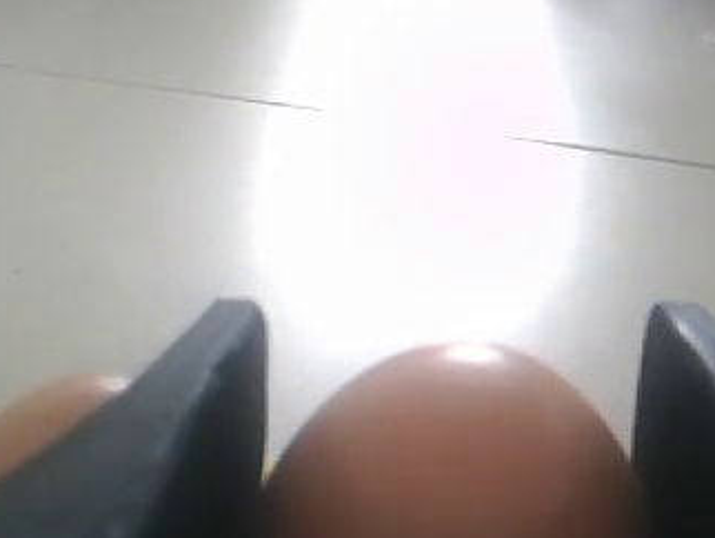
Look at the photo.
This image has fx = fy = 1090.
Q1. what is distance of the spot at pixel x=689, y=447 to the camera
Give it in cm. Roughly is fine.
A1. 10 cm

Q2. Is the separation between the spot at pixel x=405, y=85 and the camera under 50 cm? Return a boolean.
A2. False

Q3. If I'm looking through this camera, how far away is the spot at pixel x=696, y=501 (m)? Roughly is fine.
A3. 0.10 m

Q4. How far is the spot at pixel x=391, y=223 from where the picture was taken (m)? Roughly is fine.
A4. 0.45 m

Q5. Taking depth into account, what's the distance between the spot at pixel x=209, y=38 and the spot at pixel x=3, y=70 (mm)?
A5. 129 mm

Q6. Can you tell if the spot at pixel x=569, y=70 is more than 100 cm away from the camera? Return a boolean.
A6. False

